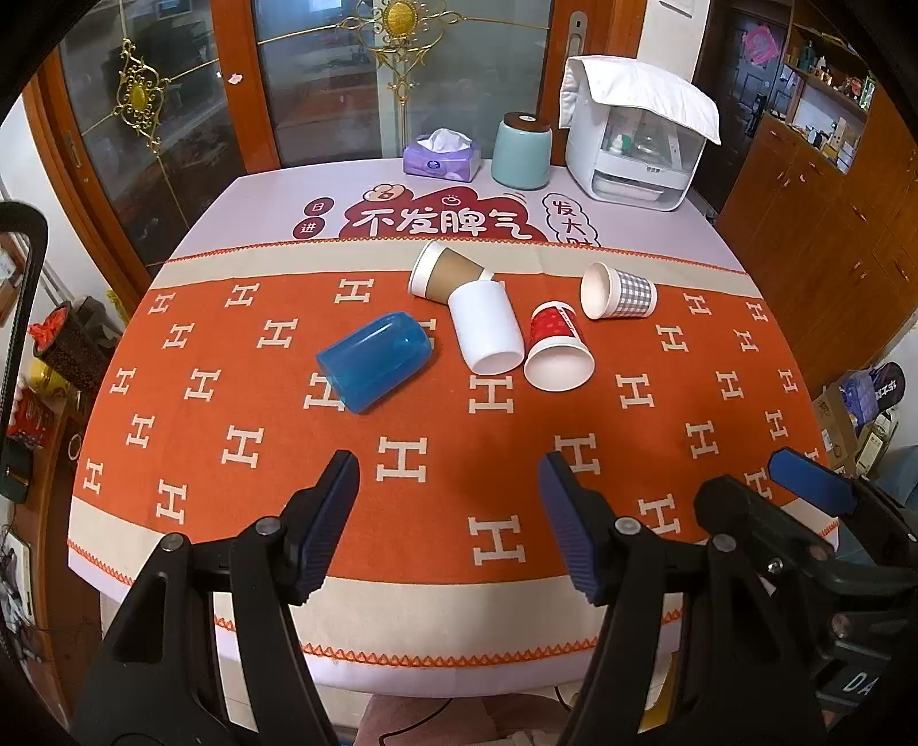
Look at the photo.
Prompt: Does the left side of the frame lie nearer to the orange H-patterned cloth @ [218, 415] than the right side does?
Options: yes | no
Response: yes

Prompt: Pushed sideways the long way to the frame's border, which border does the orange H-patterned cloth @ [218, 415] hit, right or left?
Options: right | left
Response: right

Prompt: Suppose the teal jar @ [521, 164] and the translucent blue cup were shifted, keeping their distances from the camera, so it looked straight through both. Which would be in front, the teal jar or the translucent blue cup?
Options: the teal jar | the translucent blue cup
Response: the translucent blue cup

